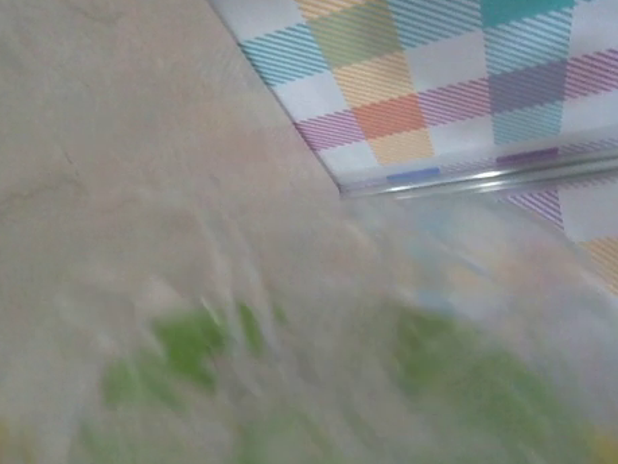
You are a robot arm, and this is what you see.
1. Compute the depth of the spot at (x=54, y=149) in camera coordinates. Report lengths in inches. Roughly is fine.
~12 in
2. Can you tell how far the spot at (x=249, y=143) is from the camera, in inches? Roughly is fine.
~23 in
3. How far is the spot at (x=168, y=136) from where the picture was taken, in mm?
~433 mm
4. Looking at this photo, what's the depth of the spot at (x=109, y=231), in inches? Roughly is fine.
~14 in
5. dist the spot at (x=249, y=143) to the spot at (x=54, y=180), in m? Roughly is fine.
~0.30 m
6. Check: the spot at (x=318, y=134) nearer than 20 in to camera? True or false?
false
